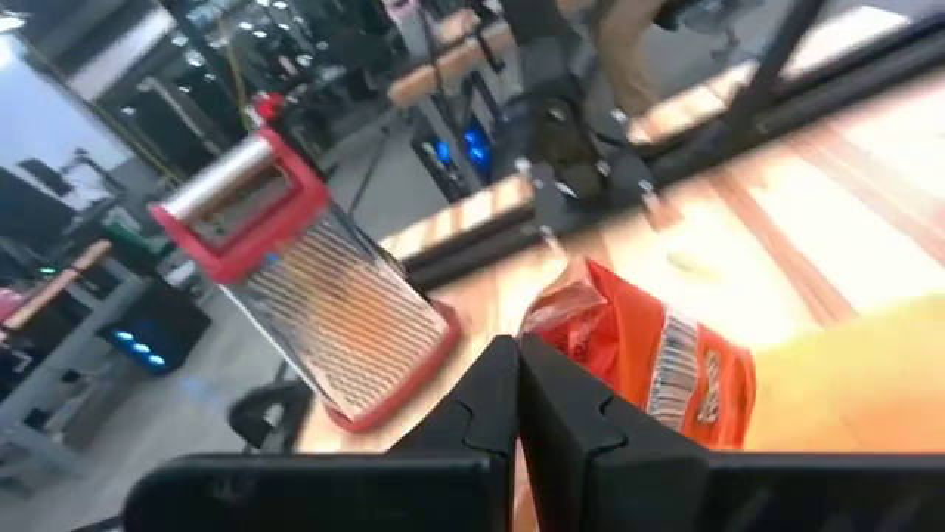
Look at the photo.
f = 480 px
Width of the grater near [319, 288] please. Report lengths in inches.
~4.5 in.
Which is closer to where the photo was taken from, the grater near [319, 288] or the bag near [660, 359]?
The bag.
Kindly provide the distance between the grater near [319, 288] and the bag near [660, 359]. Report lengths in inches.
~13.0 in.
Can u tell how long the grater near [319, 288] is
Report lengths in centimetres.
~25.6 cm.
